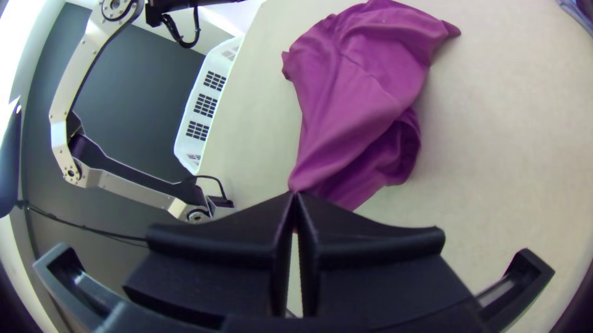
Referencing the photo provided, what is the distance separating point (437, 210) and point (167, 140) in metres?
1.557

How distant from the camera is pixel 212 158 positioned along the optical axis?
60.3 centimetres

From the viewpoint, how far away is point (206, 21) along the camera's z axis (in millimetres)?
946

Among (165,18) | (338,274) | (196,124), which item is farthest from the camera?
(196,124)

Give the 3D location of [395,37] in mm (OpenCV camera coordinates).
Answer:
(126, -133, 227)

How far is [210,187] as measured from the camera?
57.0cm

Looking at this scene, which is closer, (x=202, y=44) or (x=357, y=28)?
(x=357, y=28)

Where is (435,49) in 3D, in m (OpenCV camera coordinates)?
(0.189, -0.125, 0.224)

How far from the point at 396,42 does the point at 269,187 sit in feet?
1.068

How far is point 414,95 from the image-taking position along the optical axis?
0.710ft

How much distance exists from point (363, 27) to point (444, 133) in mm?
167

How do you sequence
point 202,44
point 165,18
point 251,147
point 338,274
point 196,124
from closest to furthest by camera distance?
point 338,274 → point 165,18 → point 251,147 → point 196,124 → point 202,44

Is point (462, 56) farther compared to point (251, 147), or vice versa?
point (251, 147)

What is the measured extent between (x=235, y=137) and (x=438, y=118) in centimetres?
45.4

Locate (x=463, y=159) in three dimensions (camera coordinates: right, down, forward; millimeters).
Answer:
(187, 20, 184)

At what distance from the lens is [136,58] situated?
1090 millimetres

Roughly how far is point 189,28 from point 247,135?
103.9cm

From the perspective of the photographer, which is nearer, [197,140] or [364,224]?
[364,224]

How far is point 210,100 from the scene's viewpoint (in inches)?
40.38

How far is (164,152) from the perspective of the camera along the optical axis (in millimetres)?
1292

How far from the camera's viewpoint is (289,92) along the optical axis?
420mm

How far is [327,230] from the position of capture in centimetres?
5.0

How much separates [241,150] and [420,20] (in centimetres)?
44.9
